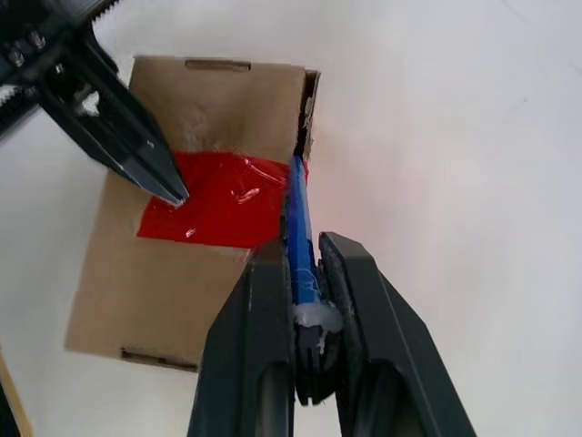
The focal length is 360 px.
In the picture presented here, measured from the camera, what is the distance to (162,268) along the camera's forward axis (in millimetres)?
133

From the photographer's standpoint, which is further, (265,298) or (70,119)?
(70,119)

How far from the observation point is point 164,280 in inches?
5.17

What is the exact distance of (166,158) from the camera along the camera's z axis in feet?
0.465

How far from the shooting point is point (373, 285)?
6.9 cm

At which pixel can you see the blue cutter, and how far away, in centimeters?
(298, 228), 9.7 centimeters

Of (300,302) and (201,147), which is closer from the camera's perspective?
(300,302)

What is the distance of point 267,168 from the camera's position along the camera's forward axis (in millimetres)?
141

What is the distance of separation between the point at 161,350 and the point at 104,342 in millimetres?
22

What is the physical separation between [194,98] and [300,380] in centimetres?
12.4

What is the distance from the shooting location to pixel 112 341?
0.126 meters

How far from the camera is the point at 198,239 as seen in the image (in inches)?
5.33

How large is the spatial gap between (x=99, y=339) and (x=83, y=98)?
0.315ft

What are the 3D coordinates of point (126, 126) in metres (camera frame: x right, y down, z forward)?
(-0.063, -0.036, 0.140)

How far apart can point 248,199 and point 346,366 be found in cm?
8.7

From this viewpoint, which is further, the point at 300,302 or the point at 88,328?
the point at 88,328

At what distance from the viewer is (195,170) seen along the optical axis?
14.4 cm

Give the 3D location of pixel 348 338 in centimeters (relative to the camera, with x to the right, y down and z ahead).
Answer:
(1.1, 2.1, 6.2)
